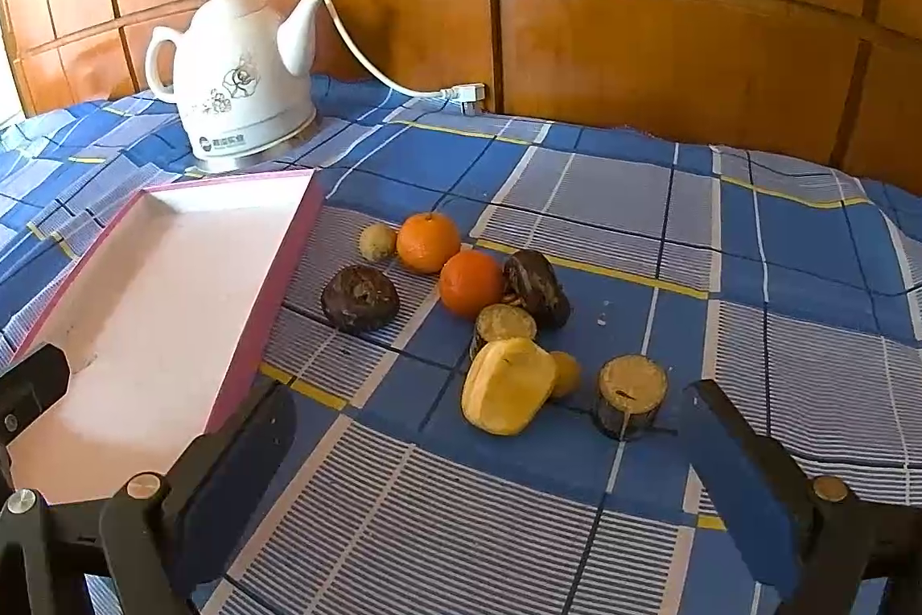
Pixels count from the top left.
> If the arm on the image's left takes whichever of the two is further left, which does it take, the white ceramic kettle or the yellow fruit at (511,375)?
the white ceramic kettle
> Sweeping upward from the bottom border of the picture, would the yellow fruit at (511,375) be reached before the white ceramic kettle?
yes
> For a person standing where the camera is and facing the same way, which hand, left or right, is farther from the white ceramic kettle?
right
> To get the pink-rimmed white tray at (162,317) more centred, should the arm rotate the camera a bit left?
yes
